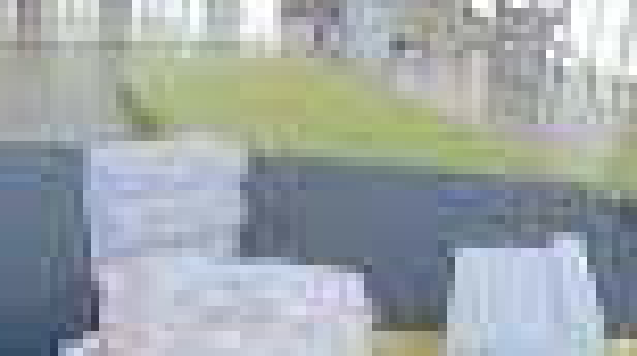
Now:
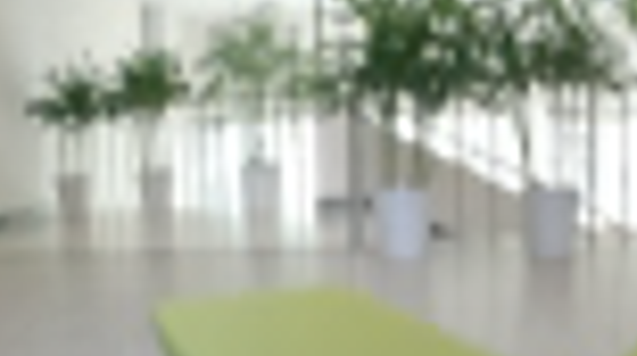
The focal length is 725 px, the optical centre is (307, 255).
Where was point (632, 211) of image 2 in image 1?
[602, 50]
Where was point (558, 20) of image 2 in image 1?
out of view
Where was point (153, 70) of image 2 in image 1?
out of view
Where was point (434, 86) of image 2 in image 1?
out of view
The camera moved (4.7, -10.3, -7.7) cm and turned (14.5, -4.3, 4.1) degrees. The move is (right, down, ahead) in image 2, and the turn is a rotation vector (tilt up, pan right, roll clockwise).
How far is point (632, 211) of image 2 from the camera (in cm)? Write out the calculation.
Same point in image 1: (602, 50)
Lens distortion: too large to triangulate
Estimated depth ≈ 493.7 cm
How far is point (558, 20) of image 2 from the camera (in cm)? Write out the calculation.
Same point in image 1: out of view, so can't triangulate
Estimated depth ≈ 392.5 cm
